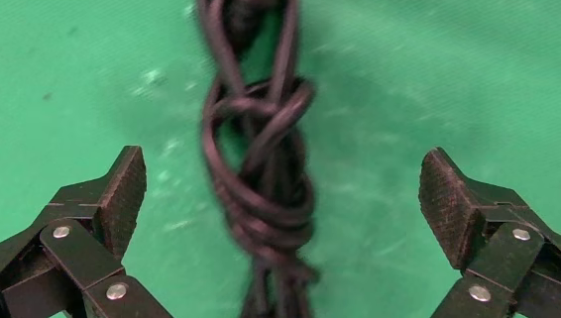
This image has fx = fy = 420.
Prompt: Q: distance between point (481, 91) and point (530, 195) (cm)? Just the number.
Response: 6.8

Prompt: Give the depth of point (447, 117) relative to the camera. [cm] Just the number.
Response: 24.3

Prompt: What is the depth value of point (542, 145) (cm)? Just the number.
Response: 25.3

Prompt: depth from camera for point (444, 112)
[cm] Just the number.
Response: 24.2

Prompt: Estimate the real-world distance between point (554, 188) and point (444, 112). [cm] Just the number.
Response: 7.9

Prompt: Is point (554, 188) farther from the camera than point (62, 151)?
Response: Yes

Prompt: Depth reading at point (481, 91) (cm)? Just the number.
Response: 24.2

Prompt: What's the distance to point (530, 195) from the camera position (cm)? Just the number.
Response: 25.8

